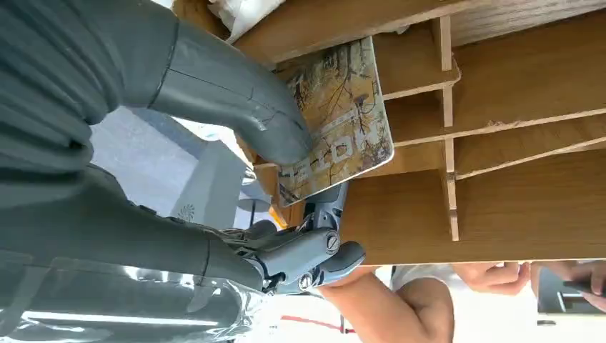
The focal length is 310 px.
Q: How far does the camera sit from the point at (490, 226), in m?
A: 0.198 meters.
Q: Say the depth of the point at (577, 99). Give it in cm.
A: 13.8 centimeters.
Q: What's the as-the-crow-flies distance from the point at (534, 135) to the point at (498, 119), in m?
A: 0.027 meters.
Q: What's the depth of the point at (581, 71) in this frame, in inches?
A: 5.6 inches.
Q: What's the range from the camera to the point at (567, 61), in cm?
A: 14.7 centimeters.
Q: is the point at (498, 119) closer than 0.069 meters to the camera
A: No.
